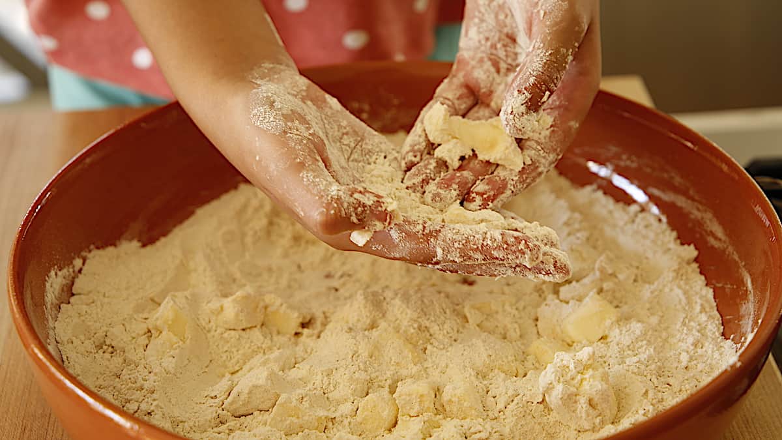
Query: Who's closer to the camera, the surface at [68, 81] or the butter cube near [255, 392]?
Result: The butter cube near [255, 392]
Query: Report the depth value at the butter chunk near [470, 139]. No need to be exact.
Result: Approximately 0.59 meters
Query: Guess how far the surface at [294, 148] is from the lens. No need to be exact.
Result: Approximately 0.53 meters
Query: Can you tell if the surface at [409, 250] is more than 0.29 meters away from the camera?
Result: Yep
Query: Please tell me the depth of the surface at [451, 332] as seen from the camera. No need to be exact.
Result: Approximately 0.57 meters
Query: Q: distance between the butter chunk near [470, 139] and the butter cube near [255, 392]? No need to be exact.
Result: Approximately 0.17 meters
